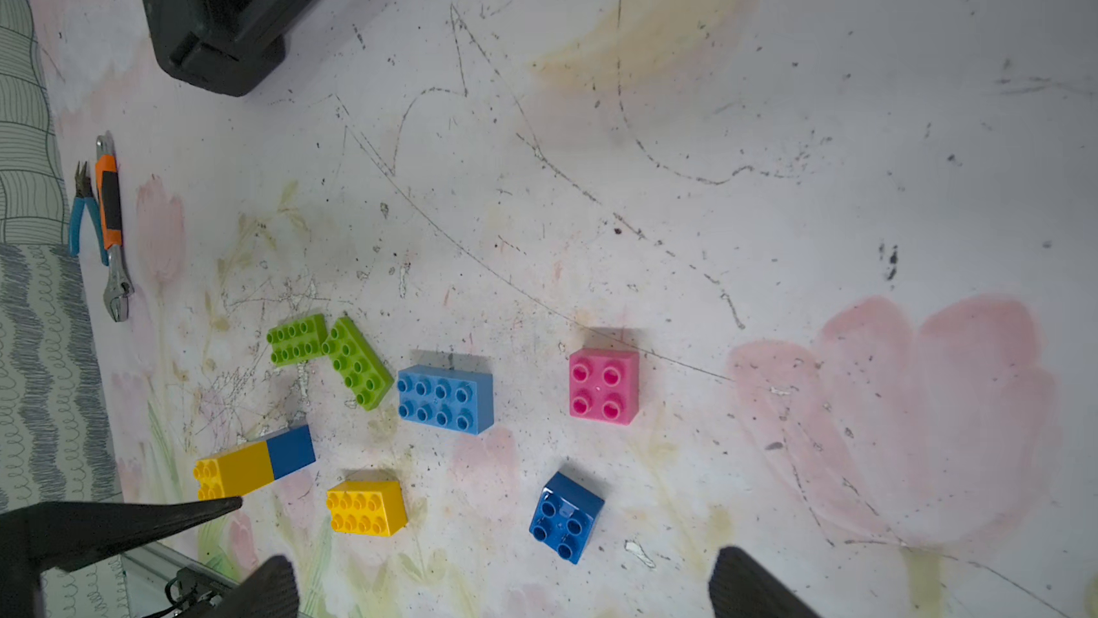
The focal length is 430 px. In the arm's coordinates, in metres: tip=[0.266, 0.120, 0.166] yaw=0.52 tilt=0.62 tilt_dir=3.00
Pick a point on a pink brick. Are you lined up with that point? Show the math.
Pink brick: pixel (601, 368)
Spot straight below the gripper: (646, 406)
Gap right in the picture ≈ -0.018 m
Gap up in the picture ≈ 0.021 m
Picture right, in the arm's axes = (cos(yaw), sin(yaw)) = (cos(0.52), sin(0.52)) = (0.868, 0.497)
Picture up, in the arm's axes = (-sin(yaw), cos(yaw)) = (-0.497, 0.868)
Move = gap right * picture right + gap up * picture up = -0.018 * (0.868, 0.497) + 0.021 * (-0.497, 0.868) = (-0.026, 0.009) m
Target = tip + move = (0.266, 0.120) + (-0.026, 0.009) = (0.240, 0.129) m
Length of the move = sqrt((-0.026)^2 + 0.009^2) = 0.028 m
Lined up (within 0.02 m)? 0.028 >= 0.02, so no
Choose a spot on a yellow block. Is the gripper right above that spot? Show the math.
Yellow block: pixel (364, 503)
Spot straight below the gripper: (646, 406)
Gap right in the picture ≈ -0.201 m
Gap up in the picture ≈ -0.095 m
Picture right, in the arm's axes = (cos(yaw), sin(yaw)) = (cos(0.52), sin(0.52)) = (0.868, 0.497)
Picture up, in the arm's axes = (-sin(yaw), cos(yaw)) = (-0.497, 0.868)
Move = gap right * picture right + gap up * picture up = -0.201 * (0.868, 0.497) + (-0.095) * (-0.497, 0.868) = (-0.127, -0.182) m
Target = tip + move = (0.266, 0.120) + (-0.127, -0.182) = (0.139, -0.062) m
Length of the move = sqrt((-0.127)^2 + (-0.182)^2) = 0.222 m
Lined up (within 0.02 m)? 0.222 >= 0.02, so no
